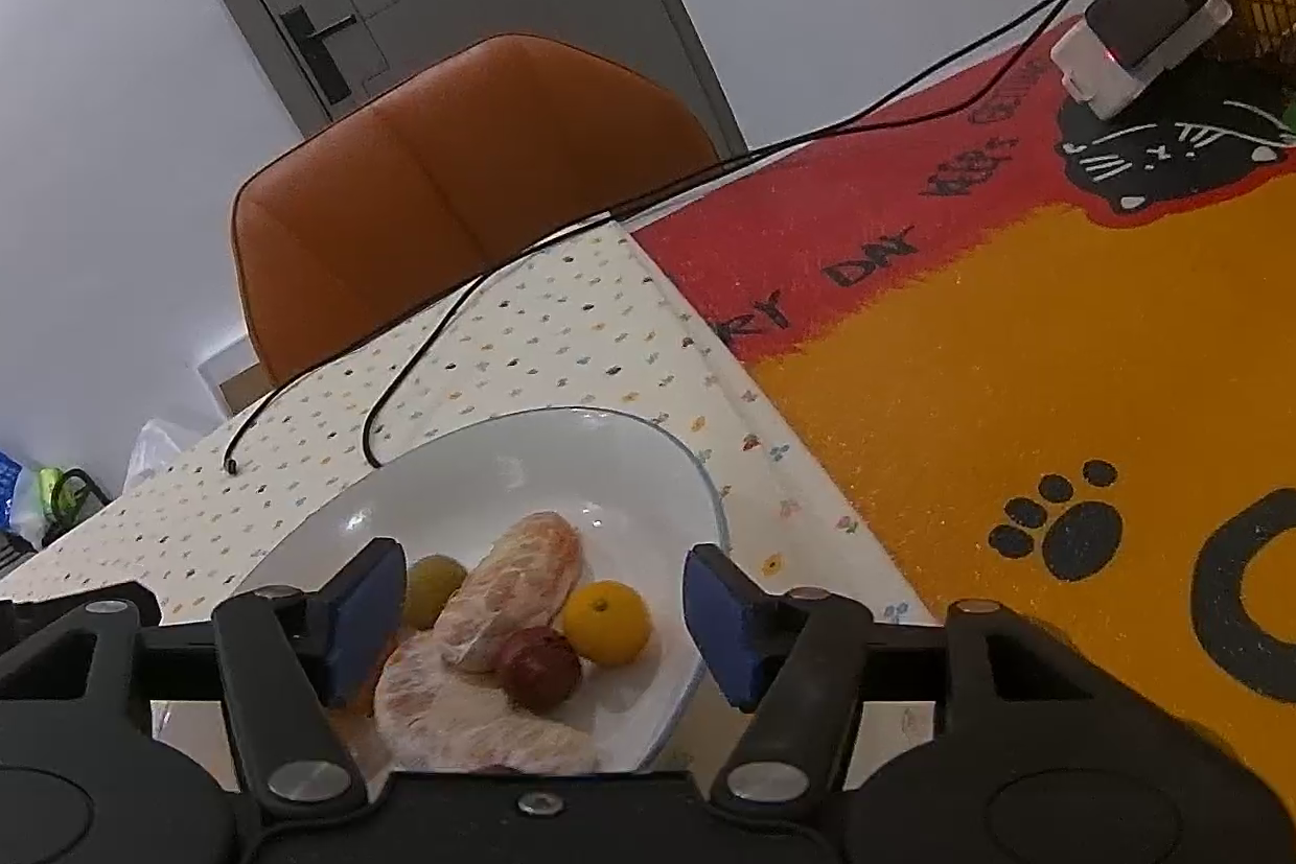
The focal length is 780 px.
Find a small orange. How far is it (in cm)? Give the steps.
Location: (602, 623)
Edges: (574, 648), (643, 600)
Size in pixels = √((643 − 574)² + (648 − 600)²) = 84 px
Actual size ≈ 2.4 cm
Distance from the camera = focal length × actual size ÷ size in pixels = 780 × 2.4 ÷ 84 = 22.3 cm
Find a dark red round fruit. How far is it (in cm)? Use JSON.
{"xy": [537, 667], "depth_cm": 20.9}
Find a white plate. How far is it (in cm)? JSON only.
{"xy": [667, 476], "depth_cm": 23.7}
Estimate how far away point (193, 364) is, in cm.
178.7
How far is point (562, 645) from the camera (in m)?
0.214
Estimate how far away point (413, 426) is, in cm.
43.0
